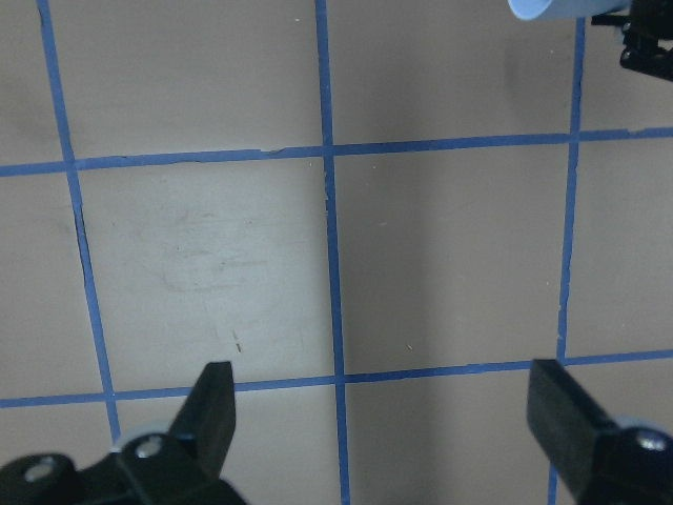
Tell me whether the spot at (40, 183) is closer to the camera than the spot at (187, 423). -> No.
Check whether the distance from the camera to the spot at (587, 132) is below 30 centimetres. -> No.
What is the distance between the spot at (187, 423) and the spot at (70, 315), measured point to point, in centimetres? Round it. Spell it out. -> Forty-five centimetres.
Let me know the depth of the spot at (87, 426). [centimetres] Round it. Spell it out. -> Fifty-two centimetres.
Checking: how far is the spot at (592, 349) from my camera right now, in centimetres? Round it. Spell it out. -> Fifty-three centimetres.
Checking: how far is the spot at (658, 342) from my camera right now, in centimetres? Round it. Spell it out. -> Fifty-four centimetres.
